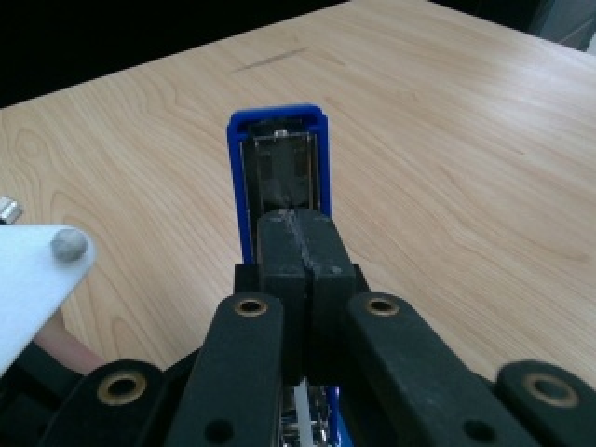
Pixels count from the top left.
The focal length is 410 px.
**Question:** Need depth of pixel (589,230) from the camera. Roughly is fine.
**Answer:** Around 0.25 m.

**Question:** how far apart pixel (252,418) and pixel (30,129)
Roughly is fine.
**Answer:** Around 0.35 m, point to point.

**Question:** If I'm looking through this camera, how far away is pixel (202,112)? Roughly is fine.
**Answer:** Its depth is about 0.33 m.

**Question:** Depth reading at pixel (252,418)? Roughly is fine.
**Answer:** Roughly 0.05 m from the viewpoint.

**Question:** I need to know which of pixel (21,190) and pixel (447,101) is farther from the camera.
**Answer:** Probably pixel (447,101).

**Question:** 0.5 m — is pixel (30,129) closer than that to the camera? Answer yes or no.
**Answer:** Yes

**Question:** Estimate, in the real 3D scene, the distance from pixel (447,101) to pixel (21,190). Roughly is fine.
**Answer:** Close to 0.33 m.

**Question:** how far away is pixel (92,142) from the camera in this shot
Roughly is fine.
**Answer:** I'd say 0.30 m.

